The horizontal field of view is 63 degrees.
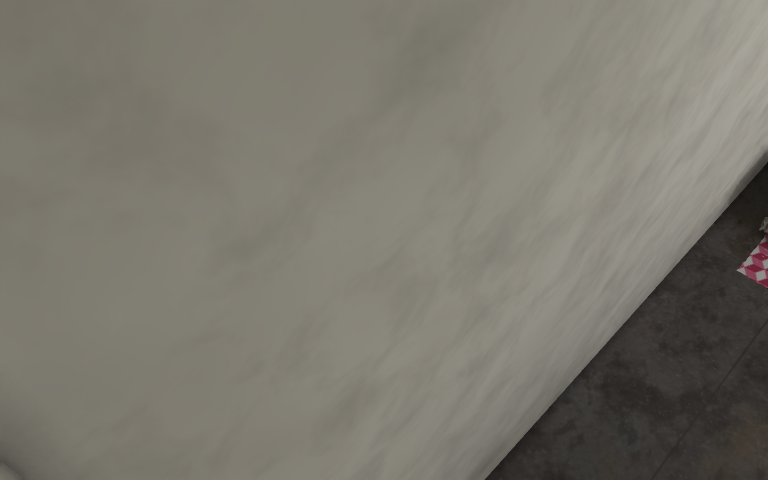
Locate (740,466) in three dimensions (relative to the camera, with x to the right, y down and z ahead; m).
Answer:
(1.219, 0.775, 2.164)

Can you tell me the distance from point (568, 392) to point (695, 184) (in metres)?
0.885

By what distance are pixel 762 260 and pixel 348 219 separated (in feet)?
8.852

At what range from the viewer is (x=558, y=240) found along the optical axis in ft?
3.864

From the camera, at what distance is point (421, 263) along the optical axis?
2.581ft

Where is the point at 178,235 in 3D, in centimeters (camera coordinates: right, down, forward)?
(-14.7, -0.3, 45.3)

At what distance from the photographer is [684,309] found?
8.446ft

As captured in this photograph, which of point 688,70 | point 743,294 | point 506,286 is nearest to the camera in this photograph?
point 506,286

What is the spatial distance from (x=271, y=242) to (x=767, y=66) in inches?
67.45

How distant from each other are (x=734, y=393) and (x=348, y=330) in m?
2.130

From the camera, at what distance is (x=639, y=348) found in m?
2.463

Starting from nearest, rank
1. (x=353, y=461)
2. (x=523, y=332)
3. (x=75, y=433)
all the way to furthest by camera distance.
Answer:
(x=75, y=433) < (x=353, y=461) < (x=523, y=332)

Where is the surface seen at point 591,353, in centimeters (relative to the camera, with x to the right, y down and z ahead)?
(76.7, 41.9, 233.8)

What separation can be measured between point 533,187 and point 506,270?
7.05 inches

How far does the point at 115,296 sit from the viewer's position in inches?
17.39

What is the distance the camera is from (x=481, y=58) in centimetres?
62.0

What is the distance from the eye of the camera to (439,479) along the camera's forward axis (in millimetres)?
1600

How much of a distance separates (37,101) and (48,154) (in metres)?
0.032

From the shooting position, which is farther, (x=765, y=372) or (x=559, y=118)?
(x=765, y=372)

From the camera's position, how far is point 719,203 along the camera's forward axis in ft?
8.634

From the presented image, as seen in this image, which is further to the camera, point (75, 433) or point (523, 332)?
point (523, 332)

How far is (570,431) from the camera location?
2.253 metres

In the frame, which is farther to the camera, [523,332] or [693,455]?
[693,455]
